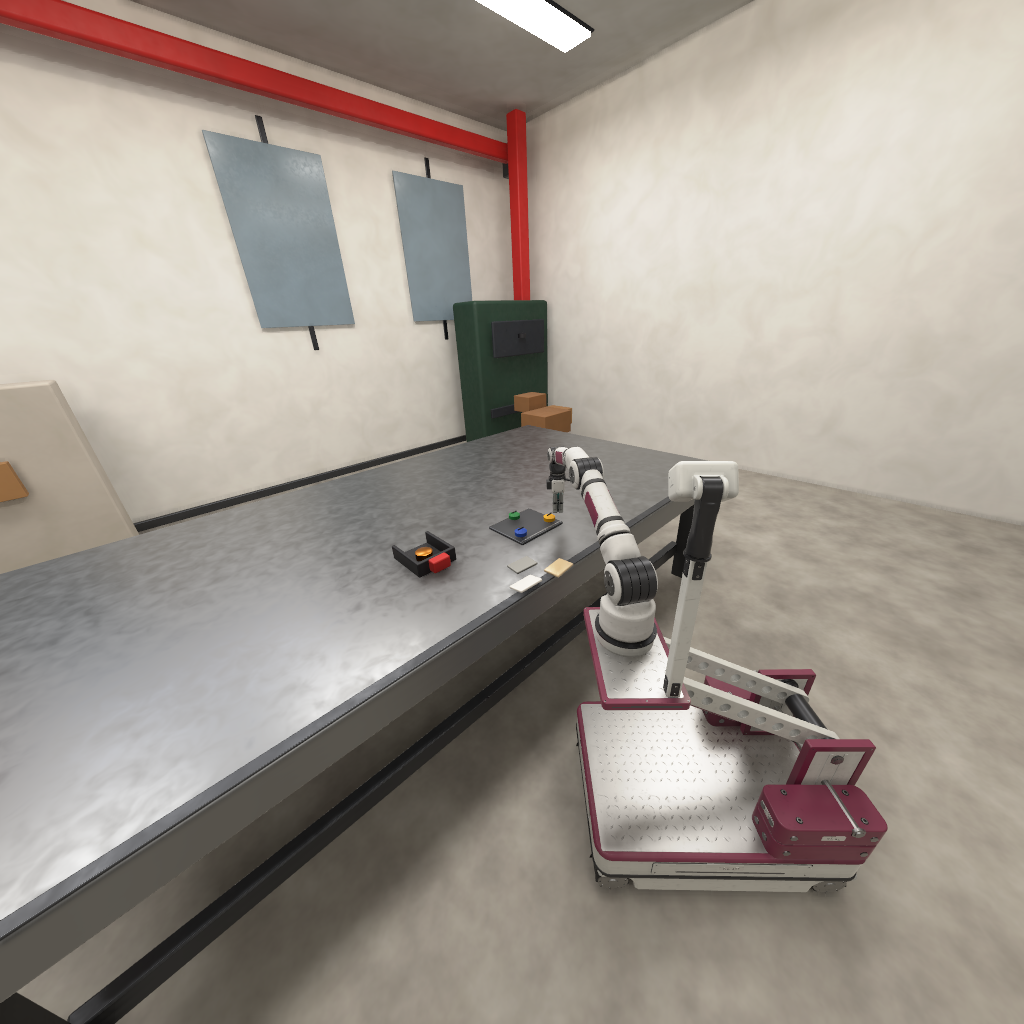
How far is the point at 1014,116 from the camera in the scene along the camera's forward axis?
2574 millimetres

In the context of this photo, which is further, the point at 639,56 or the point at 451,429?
the point at 451,429

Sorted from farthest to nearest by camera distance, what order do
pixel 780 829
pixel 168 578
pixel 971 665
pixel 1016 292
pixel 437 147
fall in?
pixel 437 147
pixel 1016 292
pixel 971 665
pixel 168 578
pixel 780 829

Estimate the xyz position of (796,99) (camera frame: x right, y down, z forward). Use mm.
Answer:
(2393, -3470, 3257)

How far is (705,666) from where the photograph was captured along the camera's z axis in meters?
1.253

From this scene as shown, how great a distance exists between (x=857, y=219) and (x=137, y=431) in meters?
6.630

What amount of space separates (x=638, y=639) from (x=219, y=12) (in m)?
5.460

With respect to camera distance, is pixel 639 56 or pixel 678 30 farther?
pixel 639 56

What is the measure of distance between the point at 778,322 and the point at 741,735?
402.8 cm

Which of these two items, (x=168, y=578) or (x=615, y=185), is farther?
(x=615, y=185)

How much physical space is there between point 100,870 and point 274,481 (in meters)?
4.502

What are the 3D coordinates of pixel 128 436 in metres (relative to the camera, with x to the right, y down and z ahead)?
(-3.569, -0.703, 3.603)

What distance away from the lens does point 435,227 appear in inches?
193.97

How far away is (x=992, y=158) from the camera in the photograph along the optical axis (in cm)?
268.4

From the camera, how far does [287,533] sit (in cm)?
180.1

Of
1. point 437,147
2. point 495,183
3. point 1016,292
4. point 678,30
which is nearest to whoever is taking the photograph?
point 1016,292

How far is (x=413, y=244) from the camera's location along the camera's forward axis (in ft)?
15.760

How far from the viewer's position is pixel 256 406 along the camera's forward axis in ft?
13.827

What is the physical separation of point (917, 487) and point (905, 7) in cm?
354.5

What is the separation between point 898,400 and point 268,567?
4908 millimetres

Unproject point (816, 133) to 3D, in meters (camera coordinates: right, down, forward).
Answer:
(2.547, -3.166, 3.239)

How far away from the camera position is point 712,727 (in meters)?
1.495

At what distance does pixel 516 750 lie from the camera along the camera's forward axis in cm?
169.3
